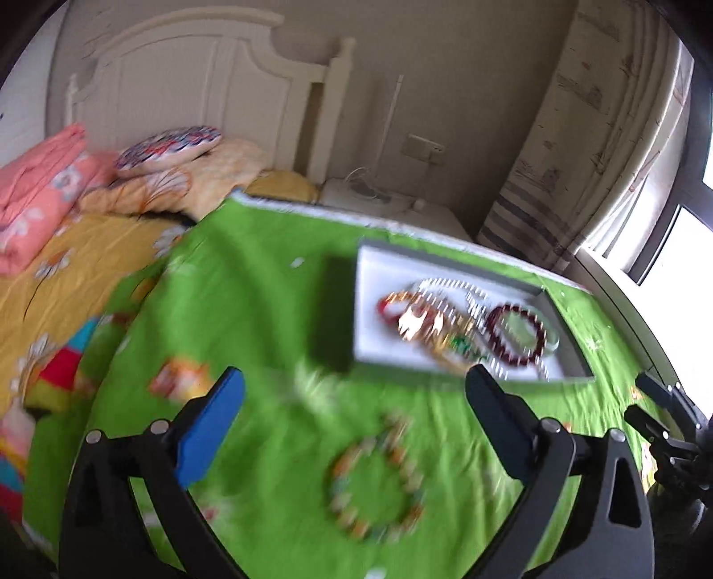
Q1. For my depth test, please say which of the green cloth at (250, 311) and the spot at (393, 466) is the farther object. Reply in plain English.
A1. From the camera's viewpoint, the farther of the green cloth at (250, 311) and the spot at (393, 466) is the green cloth at (250, 311).

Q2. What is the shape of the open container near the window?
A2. Rectangular

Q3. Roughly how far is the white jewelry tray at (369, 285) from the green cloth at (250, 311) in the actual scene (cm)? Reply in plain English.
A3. The distance of the white jewelry tray at (369, 285) from the green cloth at (250, 311) is about 12.6cm.

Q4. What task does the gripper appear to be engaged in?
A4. Sorting or tidying jewelry

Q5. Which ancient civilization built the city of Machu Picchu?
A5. The Inca civilization

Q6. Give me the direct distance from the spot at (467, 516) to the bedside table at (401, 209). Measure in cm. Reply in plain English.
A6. A string stretched from the spot at (467, 516) to the bedside table at (401, 209) would measure 88.3cm.

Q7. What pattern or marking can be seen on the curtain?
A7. The curtain has horizontal stripes and small dark printed motifs on a pale background.

